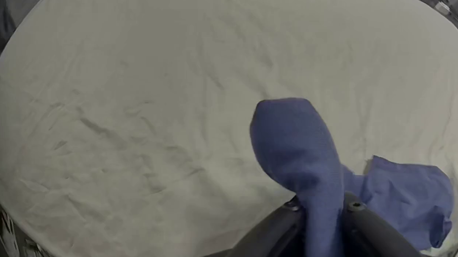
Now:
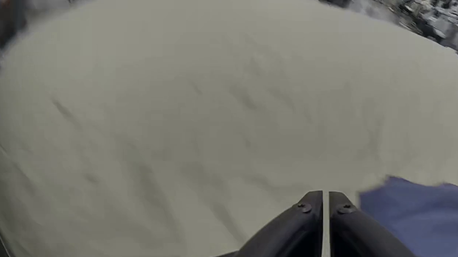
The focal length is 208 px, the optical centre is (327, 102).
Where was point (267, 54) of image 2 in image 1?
[270, 34]
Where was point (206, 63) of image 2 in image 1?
[215, 49]
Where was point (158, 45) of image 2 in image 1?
[164, 31]
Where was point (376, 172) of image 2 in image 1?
[360, 150]
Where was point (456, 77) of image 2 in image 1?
[442, 50]
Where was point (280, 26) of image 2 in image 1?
out of view
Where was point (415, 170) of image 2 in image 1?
[389, 148]
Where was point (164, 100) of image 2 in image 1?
[188, 98]
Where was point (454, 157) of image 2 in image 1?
[422, 137]
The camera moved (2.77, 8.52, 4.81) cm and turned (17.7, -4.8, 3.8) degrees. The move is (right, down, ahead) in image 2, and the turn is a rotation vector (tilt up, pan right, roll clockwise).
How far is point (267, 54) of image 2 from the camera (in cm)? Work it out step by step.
Same point in image 1: (270, 34)
Lens distortion: too large to triangulate
Estimated depth ≈ 36.7 cm
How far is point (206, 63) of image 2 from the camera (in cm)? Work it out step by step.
Same point in image 1: (215, 49)
Lens distortion: too large to triangulate
Estimated depth ≈ 28.6 cm
